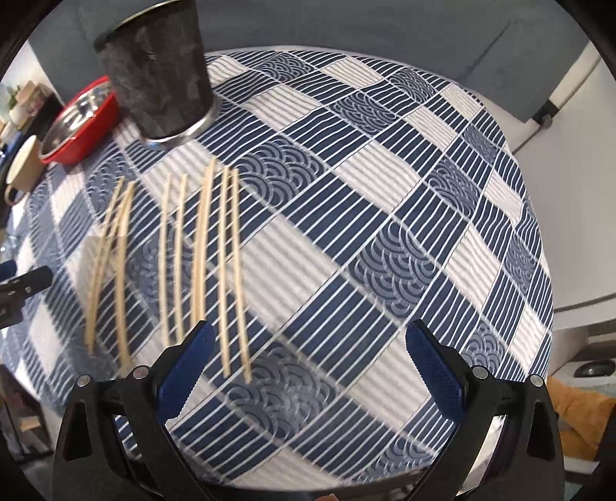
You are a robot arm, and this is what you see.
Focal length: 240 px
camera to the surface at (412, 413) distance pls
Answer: about 16.8 cm
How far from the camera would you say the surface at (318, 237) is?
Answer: about 20.5 cm
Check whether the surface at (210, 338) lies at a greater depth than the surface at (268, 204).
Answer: no
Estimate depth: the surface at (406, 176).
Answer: about 23.2 cm
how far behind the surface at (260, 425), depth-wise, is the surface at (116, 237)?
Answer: about 3.0 cm
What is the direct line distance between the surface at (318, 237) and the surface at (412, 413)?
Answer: about 18.8 cm
